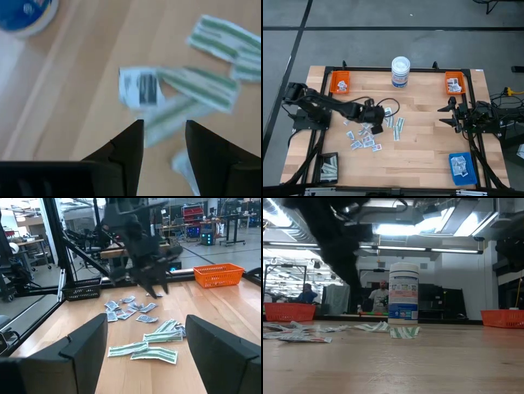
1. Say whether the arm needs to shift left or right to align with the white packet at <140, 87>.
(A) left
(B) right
A
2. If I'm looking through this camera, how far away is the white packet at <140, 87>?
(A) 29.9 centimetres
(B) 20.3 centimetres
B
